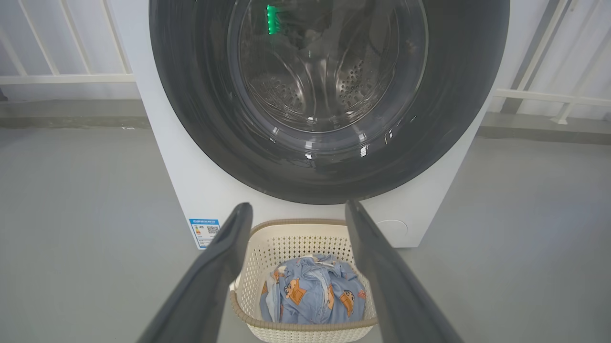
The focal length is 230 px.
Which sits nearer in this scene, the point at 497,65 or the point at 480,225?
the point at 497,65

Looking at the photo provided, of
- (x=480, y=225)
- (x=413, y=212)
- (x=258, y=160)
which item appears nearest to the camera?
(x=258, y=160)

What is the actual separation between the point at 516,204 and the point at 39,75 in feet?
6.869

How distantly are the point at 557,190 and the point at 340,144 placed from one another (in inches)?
41.08

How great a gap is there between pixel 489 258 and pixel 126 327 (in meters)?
0.874

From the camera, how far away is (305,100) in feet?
1.414

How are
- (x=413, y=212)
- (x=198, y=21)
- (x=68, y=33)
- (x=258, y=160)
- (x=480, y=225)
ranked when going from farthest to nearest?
(x=68, y=33) > (x=480, y=225) > (x=413, y=212) > (x=258, y=160) > (x=198, y=21)

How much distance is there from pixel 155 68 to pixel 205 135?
0.118m

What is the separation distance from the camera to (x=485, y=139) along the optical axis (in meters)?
1.252

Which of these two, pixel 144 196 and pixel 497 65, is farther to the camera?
pixel 144 196

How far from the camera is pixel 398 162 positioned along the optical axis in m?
0.405

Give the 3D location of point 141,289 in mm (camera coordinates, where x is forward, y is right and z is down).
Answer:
(524, -365, 274)

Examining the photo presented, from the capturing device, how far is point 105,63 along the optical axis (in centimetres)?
105.6

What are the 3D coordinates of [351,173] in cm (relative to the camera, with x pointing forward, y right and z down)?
(42.1, 8.7, 0.8)

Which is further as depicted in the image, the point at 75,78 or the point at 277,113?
the point at 75,78

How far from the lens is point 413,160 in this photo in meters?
0.400

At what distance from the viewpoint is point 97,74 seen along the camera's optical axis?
1.076 metres

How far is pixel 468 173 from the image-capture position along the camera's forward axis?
0.969 m

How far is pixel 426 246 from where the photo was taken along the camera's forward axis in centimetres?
64.7

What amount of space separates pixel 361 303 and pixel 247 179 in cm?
34.5

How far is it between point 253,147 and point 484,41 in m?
0.362

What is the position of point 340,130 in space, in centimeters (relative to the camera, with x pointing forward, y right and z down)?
(45.1, 7.2, -7.3)

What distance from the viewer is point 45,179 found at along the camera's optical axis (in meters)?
0.812
